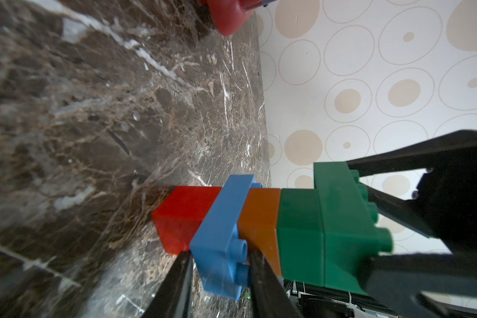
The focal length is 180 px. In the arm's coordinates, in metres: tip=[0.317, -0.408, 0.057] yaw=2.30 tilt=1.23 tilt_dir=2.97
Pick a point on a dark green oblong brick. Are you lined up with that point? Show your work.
Dark green oblong brick: at (345, 219)
Spot straight below the gripper: (219, 260)
Error right in the image ≈ 0.007 m
Error up in the image ≈ 0.022 m
Image right, in the arm's axes = (cos(yaw), sin(yaw)) = (cos(2.30), sin(2.30)) = (-0.666, 0.746)
Image up, in the arm's axes = (-sin(yaw), cos(yaw)) = (-0.746, -0.666)
Move = error right × image right + error up × image up = 0.007 × (-0.666, 0.746) + 0.022 × (-0.746, -0.666) = (-0.021, -0.009) m
New position = tip + move = (0.317, -0.408) + (-0.021, -0.009) = (0.296, -0.417) m
Length of the move = √((-0.021)² + (-0.009)²) = 0.023 m
Lined up (within 0.02 m)? 0.023 ≥ 0.02, so no
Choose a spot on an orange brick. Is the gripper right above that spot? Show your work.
Orange brick: at (260, 219)
Spot straight below the gripper: (219, 260)
Error right in the image ≈ 0.003 m
Error up in the image ≈ 0.020 m
Image right, in the arm's axes = (cos(yaw), sin(yaw)) = (cos(2.30), sin(2.30)) = (-0.666, 0.746)
Image up, in the arm's axes = (-sin(yaw), cos(yaw)) = (-0.746, -0.666)
Move = error right × image right + error up × image up = 0.003 × (-0.666, 0.746) + 0.020 × (-0.746, -0.666) = (-0.017, -0.011) m
New position = tip + move = (0.317, -0.408) + (-0.017, -0.011) = (0.300, -0.419) m
Length of the move = √((-0.017)² + (-0.011)²) = 0.02025 m
Lined up (within 0.02 m)? 0.02025 ≥ 0.02, so no
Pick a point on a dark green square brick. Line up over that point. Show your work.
Dark green square brick: at (300, 234)
Spot straight below the gripper: (219, 260)
Error right in the image ≈ 0.001 m
Error up in the image ≈ 0.016 m
Image right, in the arm's axes = (cos(yaw), sin(yaw)) = (cos(2.30), sin(2.30)) = (-0.666, 0.746)
Image up, in the arm's axes = (-sin(yaw), cos(yaw)) = (-0.746, -0.666)
Move = error right × image right + error up × image up = 0.001 × (-0.666, 0.746) + 0.016 × (-0.746, -0.666) = (-0.013, -0.010) m
New position = tip + move = (0.317, -0.408) + (-0.013, -0.010) = (0.304, -0.418) m
Length of the move = √((-0.013)² + (-0.010)²) = 0.016 m
Lined up to begin with (within 0.02 m)? 0.016 < 0.02, so yes
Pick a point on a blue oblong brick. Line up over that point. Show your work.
Blue oblong brick: at (220, 234)
Spot straight below the gripper: (219, 260)
Error right in the image ≈ -0.008 m
Error up in the image ≈ 0.014 m
Image right, in the arm's axes = (cos(yaw), sin(yaw)) = (cos(2.30), sin(2.30)) = (-0.666, 0.746)
Image up, in the arm's axes = (-sin(yaw), cos(yaw)) = (-0.746, -0.666)
Move = error right × image right + error up × image up = -0.008 × (-0.666, 0.746) + 0.014 × (-0.746, -0.666) = (-0.005, -0.015) m
New position = tip + move = (0.317, -0.408) + (-0.005, -0.015) = (0.312, -0.423) m
Length of the move = √((-0.005)² + (-0.015)²) = 0.016 m
Lined up to begin with (within 0.02 m)? 0.016 < 0.02, so yes
